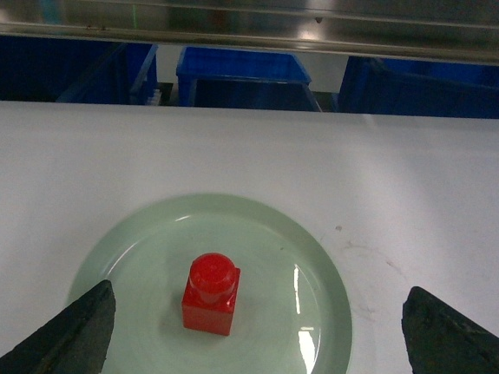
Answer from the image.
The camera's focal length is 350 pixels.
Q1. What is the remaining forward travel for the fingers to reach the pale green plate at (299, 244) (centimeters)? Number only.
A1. 14.8

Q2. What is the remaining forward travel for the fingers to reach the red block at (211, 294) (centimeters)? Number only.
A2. 7.0

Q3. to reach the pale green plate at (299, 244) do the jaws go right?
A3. yes

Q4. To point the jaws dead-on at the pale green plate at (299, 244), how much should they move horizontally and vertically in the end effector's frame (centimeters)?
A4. 4.4 to the right and 8.6 down

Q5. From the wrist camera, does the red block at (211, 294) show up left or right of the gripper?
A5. left

